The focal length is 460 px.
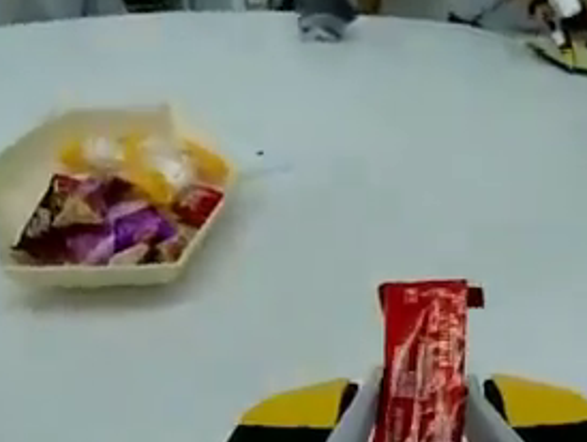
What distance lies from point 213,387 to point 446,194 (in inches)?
10.95

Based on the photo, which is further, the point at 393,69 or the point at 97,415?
the point at 393,69

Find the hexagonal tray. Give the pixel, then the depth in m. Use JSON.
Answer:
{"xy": [108, 202], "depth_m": 0.300}

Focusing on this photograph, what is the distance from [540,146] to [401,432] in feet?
1.693

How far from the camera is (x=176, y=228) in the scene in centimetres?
30.1

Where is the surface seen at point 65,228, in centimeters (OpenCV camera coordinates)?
(-15.3, 0.9, 27.5)

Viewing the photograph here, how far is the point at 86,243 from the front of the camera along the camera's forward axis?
0.886 ft

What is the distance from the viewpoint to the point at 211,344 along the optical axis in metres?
0.252

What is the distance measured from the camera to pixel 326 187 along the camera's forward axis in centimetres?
39.1

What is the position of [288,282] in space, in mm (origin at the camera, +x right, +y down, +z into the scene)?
(-4, 40, 298)

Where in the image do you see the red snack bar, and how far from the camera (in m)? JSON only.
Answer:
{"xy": [420, 402], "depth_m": 0.119}

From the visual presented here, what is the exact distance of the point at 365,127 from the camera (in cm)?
49.5

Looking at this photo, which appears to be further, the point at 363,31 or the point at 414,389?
the point at 363,31

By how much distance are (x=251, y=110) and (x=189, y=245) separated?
0.267 meters

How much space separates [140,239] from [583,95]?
0.880 metres

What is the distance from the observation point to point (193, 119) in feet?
1.531

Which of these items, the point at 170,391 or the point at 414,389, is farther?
the point at 170,391

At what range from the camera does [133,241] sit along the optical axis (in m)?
0.278

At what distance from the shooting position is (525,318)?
281 mm
